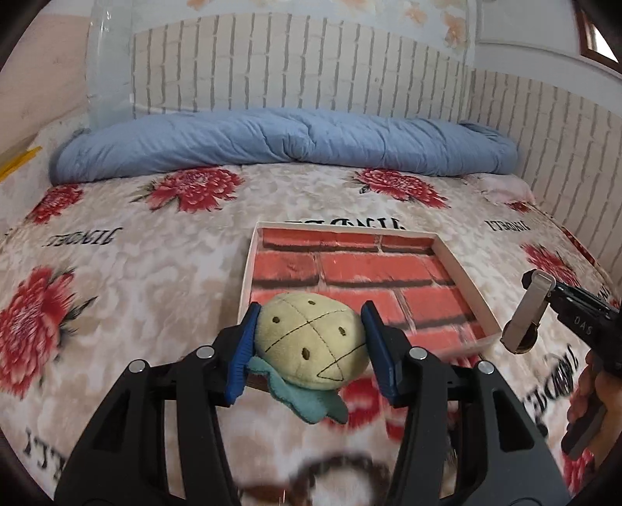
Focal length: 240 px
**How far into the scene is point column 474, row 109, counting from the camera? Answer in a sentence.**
From the viewpoint of this photo, point column 474, row 109 is 100.6 centimeters away.

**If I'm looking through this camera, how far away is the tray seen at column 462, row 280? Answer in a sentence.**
The camera sees the tray seen at column 462, row 280 at a depth of 33.0 centimeters.

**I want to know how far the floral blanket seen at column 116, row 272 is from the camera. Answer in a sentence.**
The floral blanket seen at column 116, row 272 has a depth from the camera of 28.5 centimeters.

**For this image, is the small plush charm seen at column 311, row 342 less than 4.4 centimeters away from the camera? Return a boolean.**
False

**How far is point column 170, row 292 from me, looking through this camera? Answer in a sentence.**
Looking through the camera, point column 170, row 292 is about 27.7 centimeters away.

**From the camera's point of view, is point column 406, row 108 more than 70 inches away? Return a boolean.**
False

